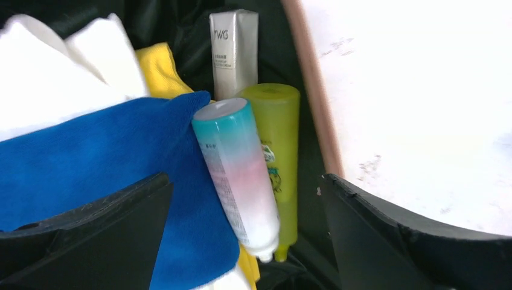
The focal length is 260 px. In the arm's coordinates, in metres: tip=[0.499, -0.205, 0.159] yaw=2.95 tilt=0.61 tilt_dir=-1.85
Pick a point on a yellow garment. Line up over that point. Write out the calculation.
Yellow garment: pixel (168, 87)
Spot straight below the gripper: (244, 160)
Offset right in the image ≈ -0.055 m
Offset up in the image ≈ 0.047 m
Image right, in the arm's axes = (cos(yaw), sin(yaw)) = (cos(2.95), sin(2.95)) = (-0.982, 0.190)
Image up, in the arm's axes = (-sin(yaw), cos(yaw)) = (-0.190, -0.982)
Move = offset right × image right + offset up × image up = -0.055 × (-0.982, 0.190) + 0.047 × (-0.190, -0.982) = (0.045, -0.057) m
Target = tip + move = (0.499, -0.205) + (0.045, -0.057) = (0.544, -0.262) m
Distance to move = √(0.045² + (-0.057)²) = 0.073 m
Already lined up (within 0.02 m)? 0.073 ≥ 0.02, so no
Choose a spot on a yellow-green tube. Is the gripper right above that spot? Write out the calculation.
Yellow-green tube: pixel (274, 98)
Spot straight below the gripper: (244, 160)
Offset right in the image ≈ 0.022 m
Offset up in the image ≈ 0.041 m
Image right, in the arm's axes = (cos(yaw), sin(yaw)) = (cos(2.95), sin(2.95)) = (-0.982, 0.190)
Image up, in the arm's axes = (-sin(yaw), cos(yaw)) = (-0.190, -0.982)
Move = offset right × image right + offset up × image up = 0.022 × (-0.982, 0.190) + 0.041 × (-0.190, -0.982) = (-0.029, -0.036) m
Target = tip + move = (0.499, -0.205) + (-0.029, -0.036) = (0.470, -0.241) m
Distance to move = √((-0.029)² + (-0.036)²) = 0.046 m
Lined up (within 0.02 m)? 0.046 ≥ 0.02, so no
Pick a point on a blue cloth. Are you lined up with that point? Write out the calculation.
Blue cloth: pixel (68, 163)
Spot straight below the gripper: (244, 160)
Offset right in the image ≈ -0.113 m
Offset up in the image ≈ 0.003 m
Image right, in the arm's axes = (cos(yaw), sin(yaw)) = (cos(2.95), sin(2.95)) = (-0.982, 0.190)
Image up, in the arm's axes = (-sin(yaw), cos(yaw)) = (-0.190, -0.982)
Move = offset right × image right + offset up × image up = -0.113 × (-0.982, 0.190) + 0.003 × (-0.190, -0.982) = (0.110, -0.024) m
Target = tip + move = (0.499, -0.205) + (0.110, -0.024) = (0.609, -0.229) m
Distance to move = √(0.110² + (-0.024)²) = 0.113 m
Lined up (within 0.02 m)? 0.113 ≥ 0.02, so no
